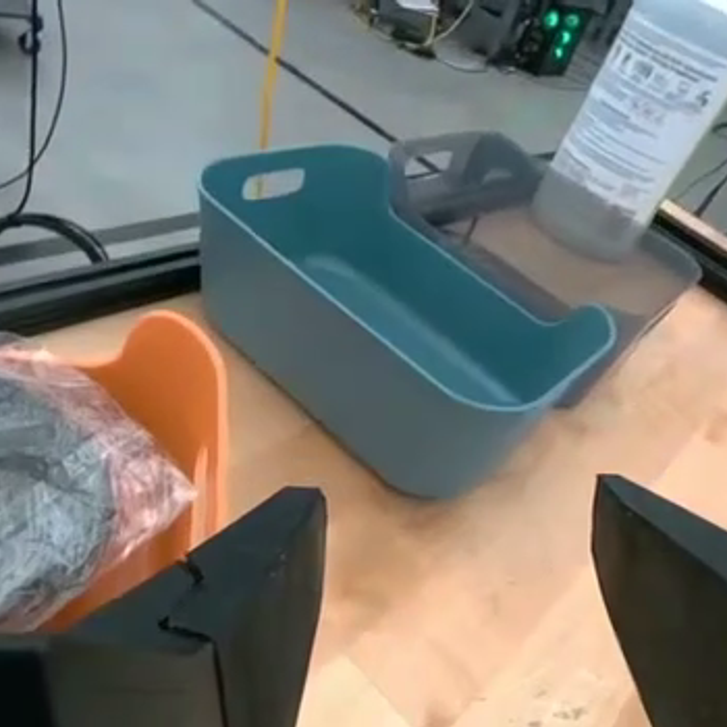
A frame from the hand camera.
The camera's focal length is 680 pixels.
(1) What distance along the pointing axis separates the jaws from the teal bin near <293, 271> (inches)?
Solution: 7
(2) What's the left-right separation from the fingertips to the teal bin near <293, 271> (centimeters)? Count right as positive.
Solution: -5
